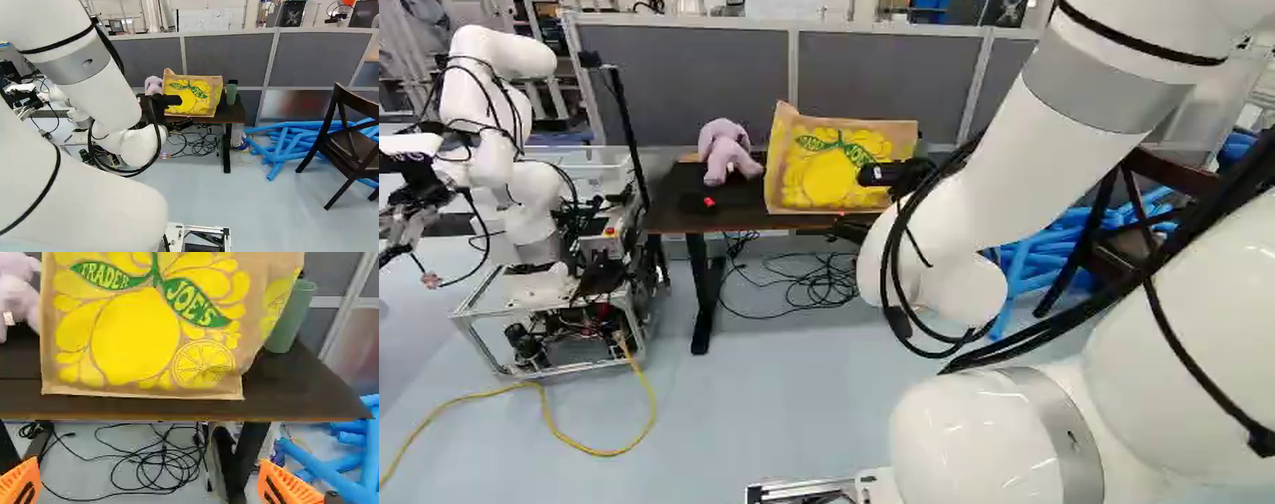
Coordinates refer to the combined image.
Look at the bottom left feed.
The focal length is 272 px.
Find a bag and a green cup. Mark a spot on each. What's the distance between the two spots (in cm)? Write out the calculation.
Bag: pixel (140, 327), depth ~ 53.5 cm
Green cup: pixel (293, 316), depth ~ 66.5 cm
Offset in the image plane ~ 37.7 cm
Depth offset = 66.5 - 53.5 = 13.0 cm
Straight-line distance = sqrt(offset in the image plane**2 + depth offset**2) = sqrt(37.7**2 + 13.0**2) = 39.9 cm
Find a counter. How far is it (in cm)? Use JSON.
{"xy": [299, 393], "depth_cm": 61.4}
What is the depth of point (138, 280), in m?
0.510
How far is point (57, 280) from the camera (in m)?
0.488
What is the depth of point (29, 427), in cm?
137.8
